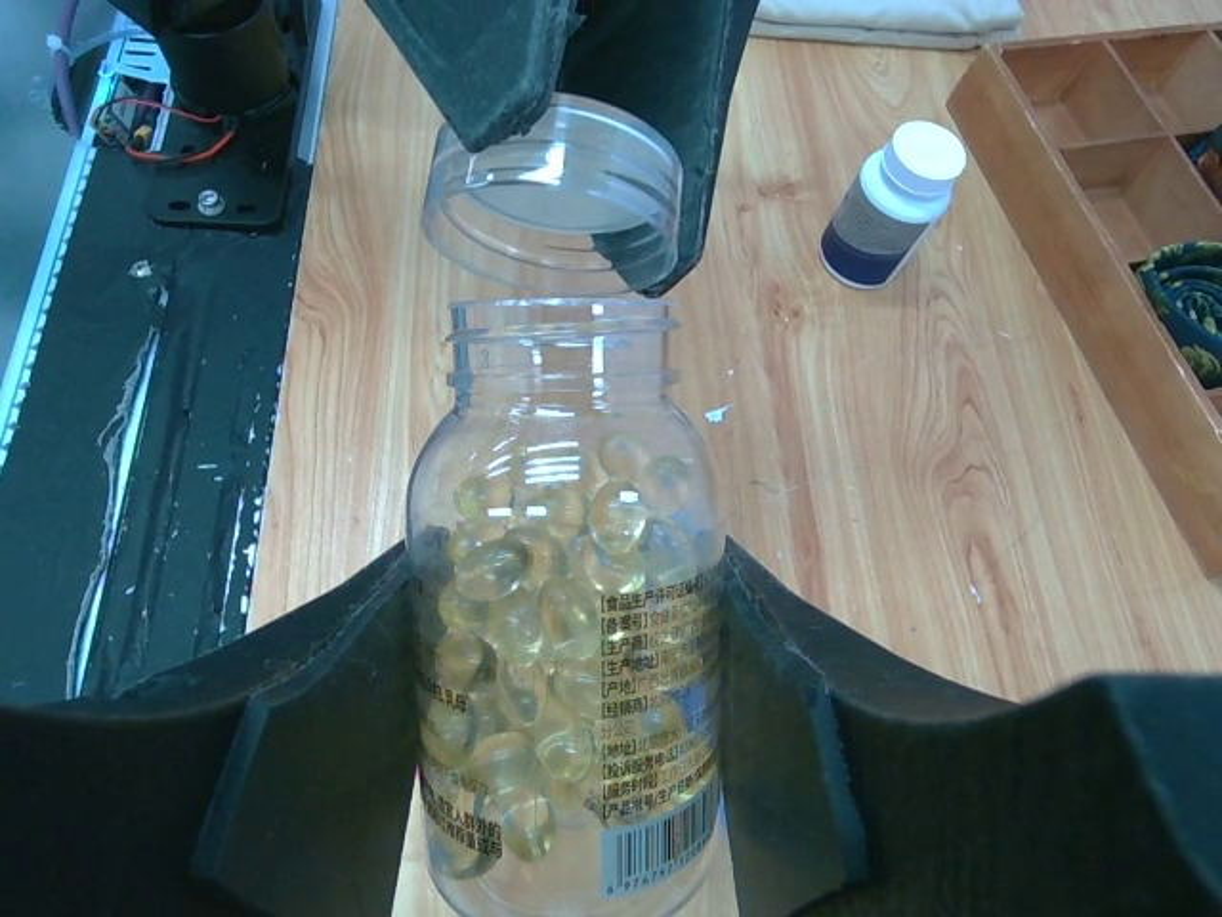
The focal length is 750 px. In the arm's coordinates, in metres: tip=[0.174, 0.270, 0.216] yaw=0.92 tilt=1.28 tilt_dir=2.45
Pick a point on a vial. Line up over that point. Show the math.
Vial: pixel (902, 191)
Going straight down, the gripper lands at: (573, 551)
Gap right in the image ≈ 0.177 m
Gap up in the image ≈ 0.233 m
Image right, in the arm's axes = (cos(yaw), sin(yaw)) = (cos(0.92), sin(0.92)) = (0.606, 0.796)
Image up, in the arm's axes = (-sin(yaw), cos(yaw)) = (-0.796, 0.606)
Move = gap right × image right + gap up × image up = 0.177 × (0.606, 0.796) + 0.233 × (-0.796, 0.606) = (-0.078, 0.282) m
New position = tip + move = (0.174, 0.270) + (-0.078, 0.282) = (0.096, 0.552) m
Distance to move = √((-0.078)² + 0.282²) = 0.293 m
Lined up already (within 0.02 m)? 0.293 ≥ 0.02, so no
